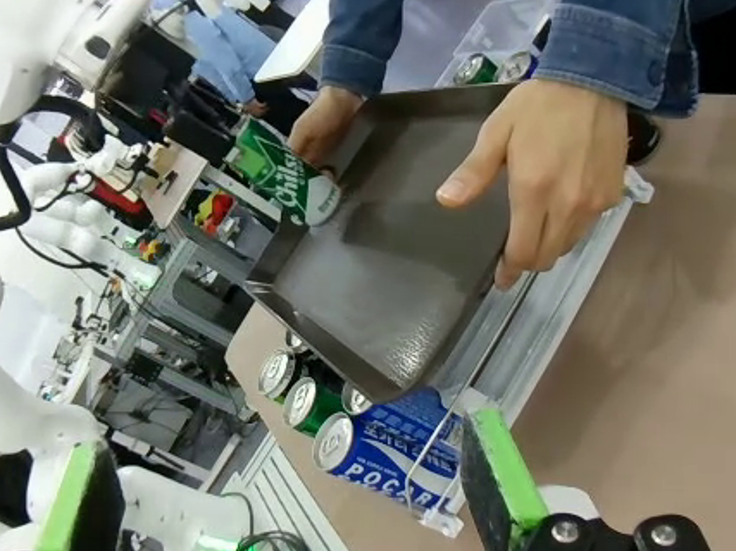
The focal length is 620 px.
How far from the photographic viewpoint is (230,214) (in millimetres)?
4391

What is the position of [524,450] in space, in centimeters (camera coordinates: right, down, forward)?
(14.1, 15.6, 53.3)

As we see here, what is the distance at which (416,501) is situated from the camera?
1.795ft

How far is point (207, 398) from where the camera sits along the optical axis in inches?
108.69

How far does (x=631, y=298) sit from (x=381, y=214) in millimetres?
267

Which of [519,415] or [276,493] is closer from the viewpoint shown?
[519,415]

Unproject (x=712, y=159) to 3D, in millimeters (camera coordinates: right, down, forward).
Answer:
(326, -107, 520)

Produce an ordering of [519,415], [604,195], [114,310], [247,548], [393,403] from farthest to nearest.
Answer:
1. [114,310]
2. [247,548]
3. [519,415]
4. [393,403]
5. [604,195]

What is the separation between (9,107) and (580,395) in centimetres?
58.9

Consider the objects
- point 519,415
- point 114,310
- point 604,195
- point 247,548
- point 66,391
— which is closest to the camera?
point 604,195

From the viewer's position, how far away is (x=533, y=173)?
37.4 centimetres

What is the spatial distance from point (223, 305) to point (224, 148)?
106.65 inches

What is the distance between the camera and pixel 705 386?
426mm

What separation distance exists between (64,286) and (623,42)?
11.287 feet

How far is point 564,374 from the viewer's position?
54.3cm

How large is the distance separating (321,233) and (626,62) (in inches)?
17.66

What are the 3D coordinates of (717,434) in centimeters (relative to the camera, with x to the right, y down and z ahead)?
(25.7, 11.7, 39.9)

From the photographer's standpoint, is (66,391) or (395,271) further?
(66,391)

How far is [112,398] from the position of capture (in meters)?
3.263

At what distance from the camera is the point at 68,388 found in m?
2.433

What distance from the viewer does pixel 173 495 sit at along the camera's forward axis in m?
0.983

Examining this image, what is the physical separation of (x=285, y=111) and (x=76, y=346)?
4.713 feet
